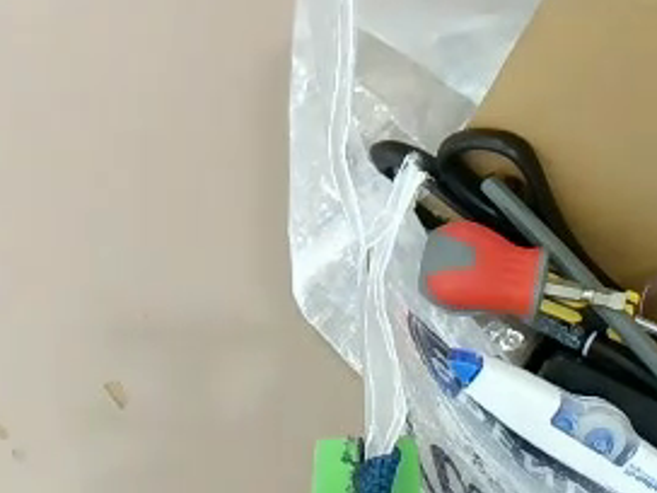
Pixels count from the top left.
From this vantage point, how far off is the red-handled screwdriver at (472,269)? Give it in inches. 9.9 inches
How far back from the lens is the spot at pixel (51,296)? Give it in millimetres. 375 millimetres
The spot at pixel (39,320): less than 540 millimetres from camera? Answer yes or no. Yes
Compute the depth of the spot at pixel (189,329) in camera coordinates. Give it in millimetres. 369 millimetres
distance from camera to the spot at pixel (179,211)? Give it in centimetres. 37.4 centimetres
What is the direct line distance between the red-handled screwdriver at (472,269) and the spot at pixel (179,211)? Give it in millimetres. 164 millimetres
